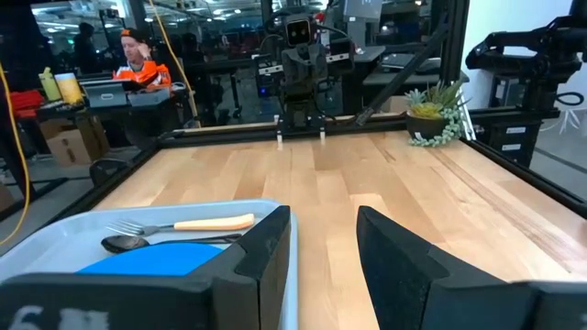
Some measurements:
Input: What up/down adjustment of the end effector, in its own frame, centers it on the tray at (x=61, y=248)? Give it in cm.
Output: For the arm to point straight at the tray at (x=61, y=248), its up/down shift in gripper coordinates is 18.4 cm down.
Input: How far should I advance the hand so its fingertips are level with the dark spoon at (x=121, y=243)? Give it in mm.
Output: Estimated 225 mm.
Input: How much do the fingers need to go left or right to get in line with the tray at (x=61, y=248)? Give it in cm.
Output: 32.9 cm to the left to line up with the tray at (x=61, y=248).
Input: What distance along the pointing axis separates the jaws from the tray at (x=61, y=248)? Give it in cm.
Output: About 24.0 cm.
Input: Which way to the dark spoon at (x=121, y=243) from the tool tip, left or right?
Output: For the dark spoon at (x=121, y=243), it's left.
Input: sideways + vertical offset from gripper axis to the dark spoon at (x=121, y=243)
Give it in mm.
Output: To center the dark spoon at (x=121, y=243) on the tool axis, the gripper moves 235 mm to the left and 164 mm down.
